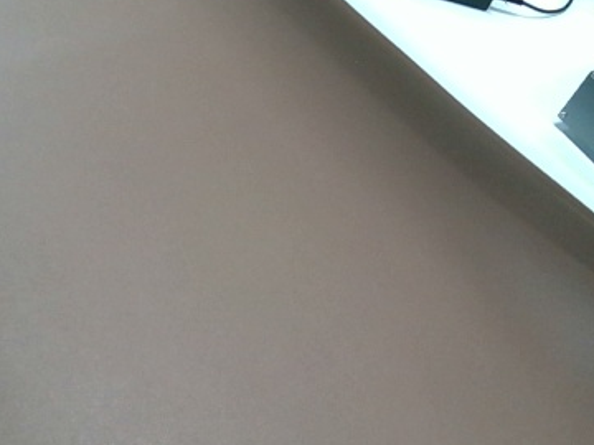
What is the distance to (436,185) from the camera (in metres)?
0.474

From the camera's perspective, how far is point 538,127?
56.6cm

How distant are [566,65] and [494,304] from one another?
326mm

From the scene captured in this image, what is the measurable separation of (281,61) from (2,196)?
24.8 cm

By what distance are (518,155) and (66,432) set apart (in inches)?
15.32

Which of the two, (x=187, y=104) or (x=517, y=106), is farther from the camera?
(x=517, y=106)

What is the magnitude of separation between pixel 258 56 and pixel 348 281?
0.706 feet

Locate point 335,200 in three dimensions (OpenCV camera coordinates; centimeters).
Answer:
(2.6, -1.5, 44.2)

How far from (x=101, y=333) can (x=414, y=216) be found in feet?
0.744

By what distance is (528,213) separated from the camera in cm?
47.9

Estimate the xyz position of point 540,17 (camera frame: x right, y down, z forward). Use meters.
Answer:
(0.248, -0.210, 0.684)

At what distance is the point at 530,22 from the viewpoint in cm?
67.2

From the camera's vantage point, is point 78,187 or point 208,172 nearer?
point 78,187

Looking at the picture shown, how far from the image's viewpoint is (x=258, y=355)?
1.170 ft

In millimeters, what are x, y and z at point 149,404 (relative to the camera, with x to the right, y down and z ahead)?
(-77, 95, 324)

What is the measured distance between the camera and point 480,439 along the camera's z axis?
0.357 m

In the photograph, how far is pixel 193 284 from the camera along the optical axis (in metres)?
0.375

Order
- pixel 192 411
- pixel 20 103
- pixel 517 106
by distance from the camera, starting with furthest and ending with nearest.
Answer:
1. pixel 517 106
2. pixel 20 103
3. pixel 192 411

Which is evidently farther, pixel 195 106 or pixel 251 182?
pixel 195 106

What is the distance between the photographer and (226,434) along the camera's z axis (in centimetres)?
32.4

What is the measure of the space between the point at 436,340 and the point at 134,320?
18.0 cm

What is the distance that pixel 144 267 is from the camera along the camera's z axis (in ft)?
1.224

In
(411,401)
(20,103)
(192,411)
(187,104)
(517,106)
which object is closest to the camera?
(192,411)
